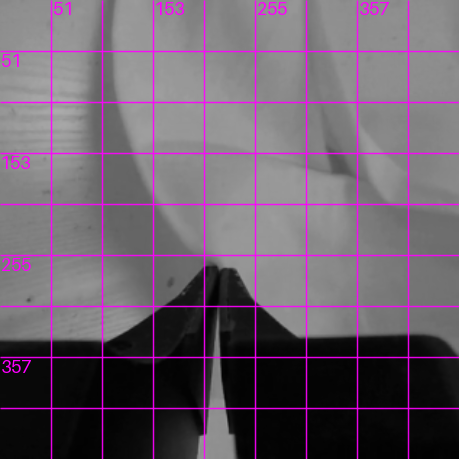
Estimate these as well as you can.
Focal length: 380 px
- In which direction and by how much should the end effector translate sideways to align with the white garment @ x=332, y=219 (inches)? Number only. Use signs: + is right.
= 3.1
